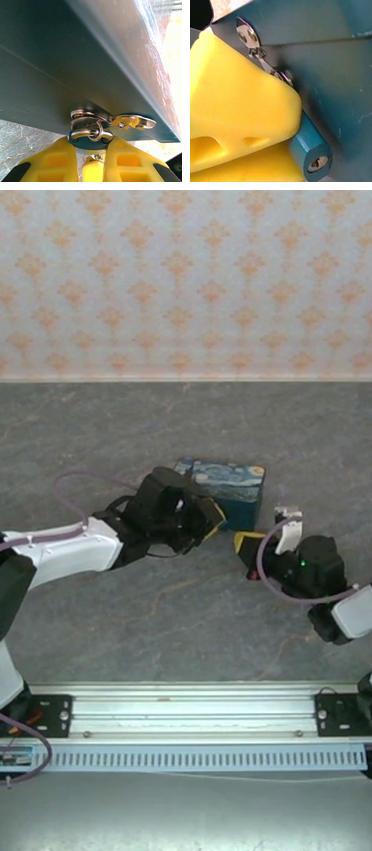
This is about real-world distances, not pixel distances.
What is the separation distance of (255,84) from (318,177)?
38 mm

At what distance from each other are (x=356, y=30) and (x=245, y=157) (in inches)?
2.70

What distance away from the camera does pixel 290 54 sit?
0.343 feet

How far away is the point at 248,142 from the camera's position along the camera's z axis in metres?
0.105

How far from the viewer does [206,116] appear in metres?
0.095

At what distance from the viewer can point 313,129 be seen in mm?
108

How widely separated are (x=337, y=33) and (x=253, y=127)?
0.042 metres

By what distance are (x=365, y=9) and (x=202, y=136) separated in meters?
0.058

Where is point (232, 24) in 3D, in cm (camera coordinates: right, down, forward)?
(-1.8, -2.5, 14.0)

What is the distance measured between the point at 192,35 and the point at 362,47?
0.215 feet

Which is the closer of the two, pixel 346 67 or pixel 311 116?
pixel 346 67

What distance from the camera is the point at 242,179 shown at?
0.115 meters

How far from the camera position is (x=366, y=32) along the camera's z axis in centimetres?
6.2

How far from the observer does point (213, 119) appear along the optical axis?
9.6cm

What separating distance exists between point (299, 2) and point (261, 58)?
5.1 centimetres

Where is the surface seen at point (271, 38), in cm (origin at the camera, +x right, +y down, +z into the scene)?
(-0.2, -1.6, 11.2)

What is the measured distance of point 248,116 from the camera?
102mm

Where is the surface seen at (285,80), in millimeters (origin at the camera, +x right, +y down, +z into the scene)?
(2, -4, 119)

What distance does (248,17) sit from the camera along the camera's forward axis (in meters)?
0.121
